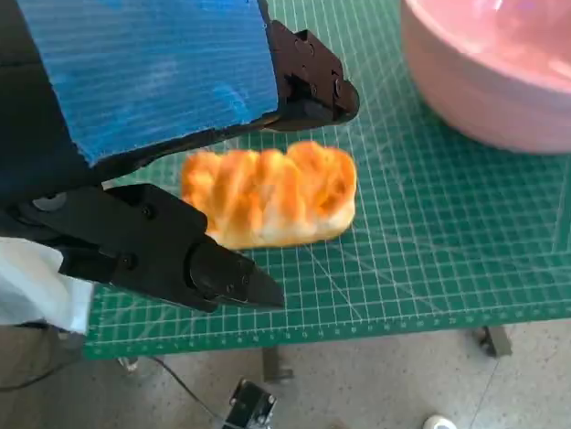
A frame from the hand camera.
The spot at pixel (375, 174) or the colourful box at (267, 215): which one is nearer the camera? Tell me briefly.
I can't see the colourful box here.
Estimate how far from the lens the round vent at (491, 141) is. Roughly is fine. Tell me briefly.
I can't see the round vent here.
